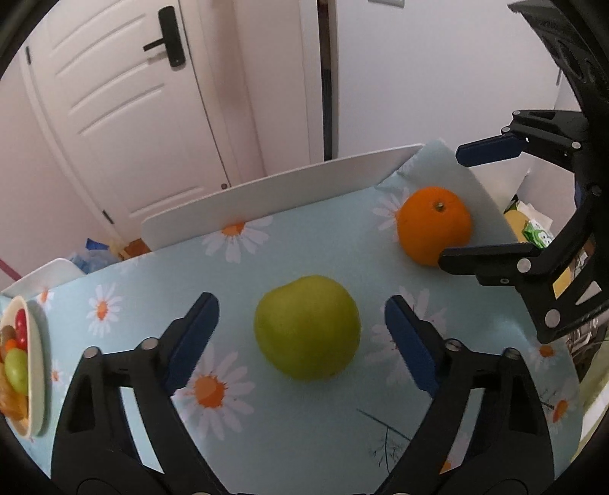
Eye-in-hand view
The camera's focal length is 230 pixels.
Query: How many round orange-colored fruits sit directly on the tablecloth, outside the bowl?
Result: There is one orange fruit directly on the tablecloth.
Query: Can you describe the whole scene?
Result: A table covered with a light blue, daisy-patterned cloth holds a round yellow-green fruit, an orange fruit and, at the left edge, a pale bowl of colorful items. Black gripper fingers reach in from the bottom, and another black gripper or robotic arm is at the right. A white door with a dark handle stands in the background.
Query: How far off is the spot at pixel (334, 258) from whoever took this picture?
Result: 6.6in
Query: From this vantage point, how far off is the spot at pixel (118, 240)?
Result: 42.9in
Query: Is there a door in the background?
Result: Yes, there is.
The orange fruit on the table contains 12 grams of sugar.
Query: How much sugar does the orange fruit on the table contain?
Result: 12 grams
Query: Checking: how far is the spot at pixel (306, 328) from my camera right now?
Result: 3.6in
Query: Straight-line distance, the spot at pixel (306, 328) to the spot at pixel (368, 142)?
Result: 9.5in
